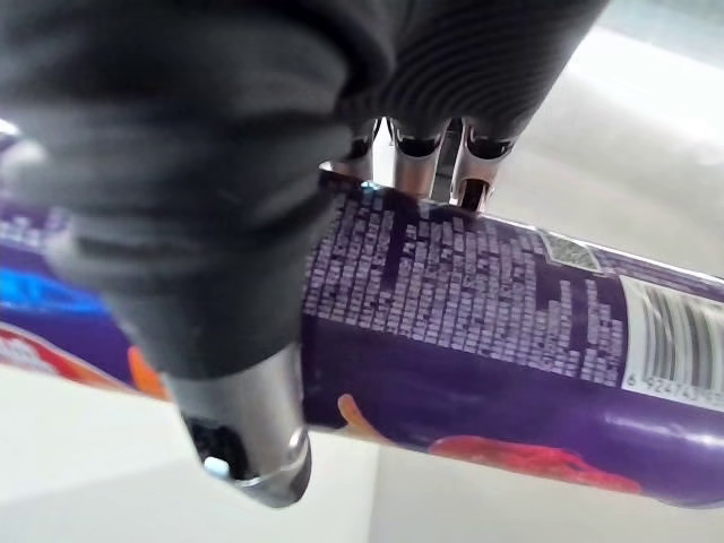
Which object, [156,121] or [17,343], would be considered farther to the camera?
[17,343]

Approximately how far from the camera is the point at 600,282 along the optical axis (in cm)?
9.1

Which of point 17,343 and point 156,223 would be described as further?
point 17,343

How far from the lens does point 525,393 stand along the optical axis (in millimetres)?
82

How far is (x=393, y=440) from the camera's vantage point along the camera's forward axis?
0.090m

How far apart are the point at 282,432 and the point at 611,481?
0.089m

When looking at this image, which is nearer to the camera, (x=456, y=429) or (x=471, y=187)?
(x=456, y=429)

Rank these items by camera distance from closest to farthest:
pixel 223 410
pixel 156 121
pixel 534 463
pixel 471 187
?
pixel 156 121
pixel 223 410
pixel 534 463
pixel 471 187

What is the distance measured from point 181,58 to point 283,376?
0.177ft

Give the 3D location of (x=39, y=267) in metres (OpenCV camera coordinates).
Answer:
(-0.072, -0.004, 0.078)

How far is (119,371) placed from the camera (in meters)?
0.087

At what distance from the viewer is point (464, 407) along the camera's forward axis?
0.271 ft

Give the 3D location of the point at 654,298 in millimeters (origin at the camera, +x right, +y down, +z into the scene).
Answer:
(81, 4, 92)

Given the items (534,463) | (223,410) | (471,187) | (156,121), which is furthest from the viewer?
(471,187)

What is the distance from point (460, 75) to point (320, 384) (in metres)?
0.072

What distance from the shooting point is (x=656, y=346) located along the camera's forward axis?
0.281ft

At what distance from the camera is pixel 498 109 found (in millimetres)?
76

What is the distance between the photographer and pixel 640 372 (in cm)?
8.4

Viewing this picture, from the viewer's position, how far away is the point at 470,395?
0.082 meters

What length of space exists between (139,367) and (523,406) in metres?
0.095

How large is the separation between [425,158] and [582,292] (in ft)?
0.218

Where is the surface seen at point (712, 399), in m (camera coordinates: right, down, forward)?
(0.091, 0.029, 0.084)

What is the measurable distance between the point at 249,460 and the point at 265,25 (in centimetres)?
7.6
